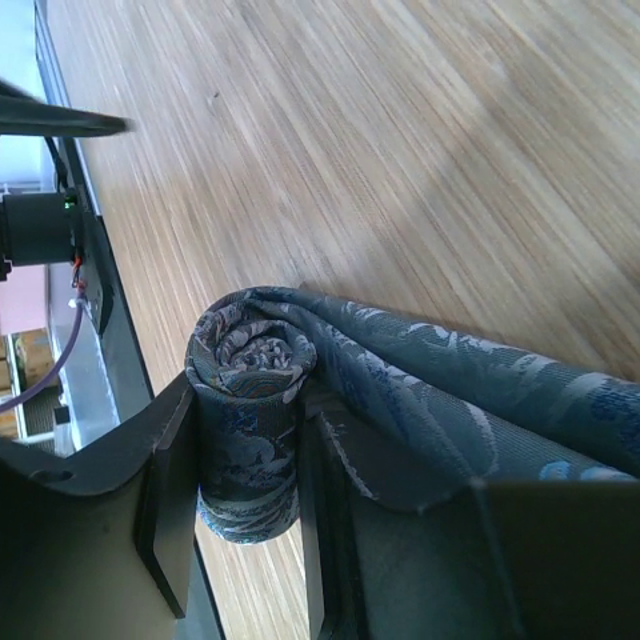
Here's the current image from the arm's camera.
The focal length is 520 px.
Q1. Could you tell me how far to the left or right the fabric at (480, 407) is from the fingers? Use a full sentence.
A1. For the fingers to line up with the fabric at (480, 407), the hand should shift 43 mm to the right.

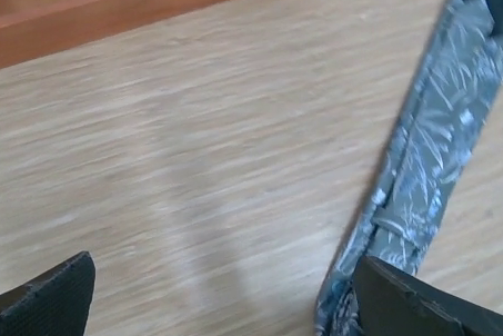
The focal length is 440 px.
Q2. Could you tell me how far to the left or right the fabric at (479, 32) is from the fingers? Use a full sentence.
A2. For the fingers to line up with the fabric at (479, 32), the hand should shift 213 mm to the right.

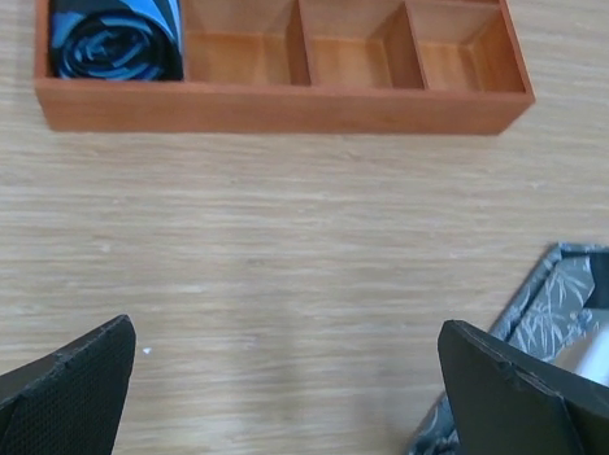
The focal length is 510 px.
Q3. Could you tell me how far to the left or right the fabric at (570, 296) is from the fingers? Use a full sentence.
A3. For the fingers to line up with the fabric at (570, 296), the hand should shift 204 mm to the right.

